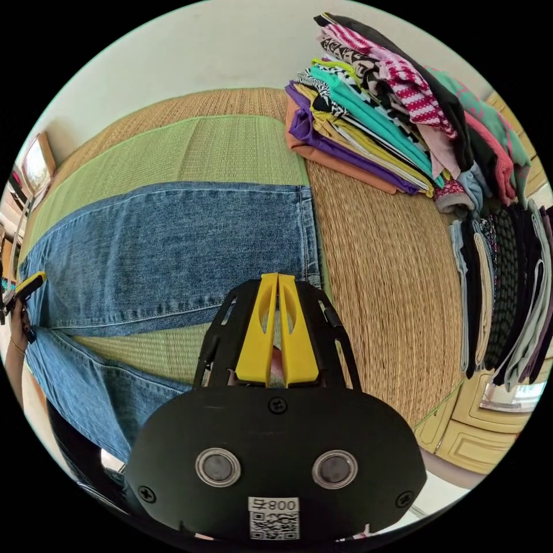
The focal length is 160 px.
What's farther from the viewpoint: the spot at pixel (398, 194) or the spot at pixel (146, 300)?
spot at pixel (398, 194)
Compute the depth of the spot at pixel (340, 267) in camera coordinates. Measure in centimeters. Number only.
22.2
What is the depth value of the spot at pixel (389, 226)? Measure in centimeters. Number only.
25.4
